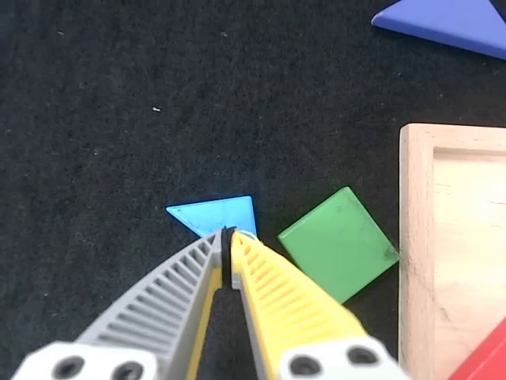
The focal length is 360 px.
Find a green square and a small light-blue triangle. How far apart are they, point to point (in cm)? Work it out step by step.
Green square: at (339, 245), depth ~ 14.0 cm
Small light-blue triangle: at (217, 216), depth ~ 14.1 cm
Offset across the image ~ 4.9 cm
Depth offset = 14.1 - 14.0 = 0.1 cm
Straight-line distance = sqrt(offset across the image**2 + depth offset**2) = sqrt(4.9**2 + 0.1**2) = 4.9 cm
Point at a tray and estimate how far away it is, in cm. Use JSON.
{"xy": [415, 238], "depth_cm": 14.5}
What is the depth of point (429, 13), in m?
0.15
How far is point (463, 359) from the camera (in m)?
0.14
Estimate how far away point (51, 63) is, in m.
0.15
